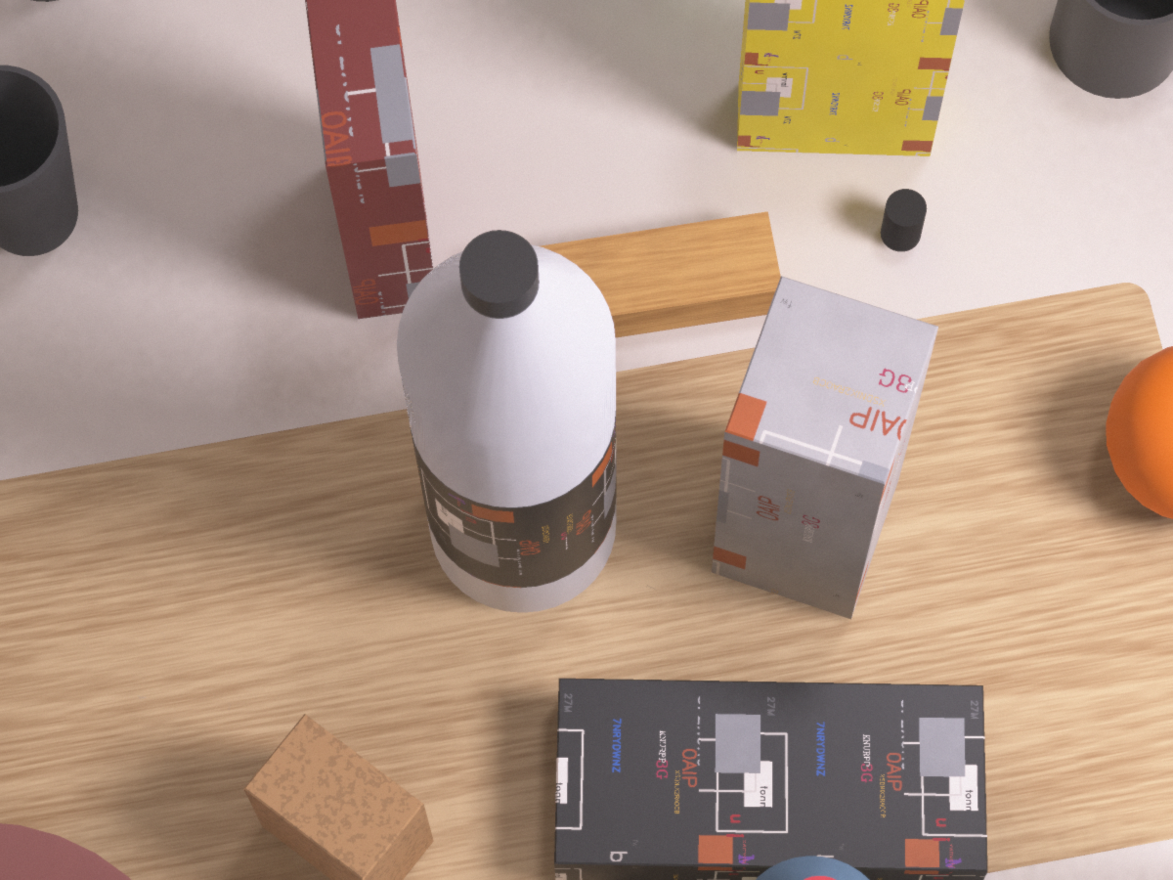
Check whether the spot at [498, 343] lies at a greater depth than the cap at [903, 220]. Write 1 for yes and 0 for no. 0
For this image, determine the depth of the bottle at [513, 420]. around 4.0 feet
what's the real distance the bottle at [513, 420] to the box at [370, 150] around 0.6 feet
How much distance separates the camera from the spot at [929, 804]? around 4.5 feet
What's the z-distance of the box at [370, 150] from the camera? around 4.4 feet
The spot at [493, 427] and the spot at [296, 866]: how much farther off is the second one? around 0.6 feet
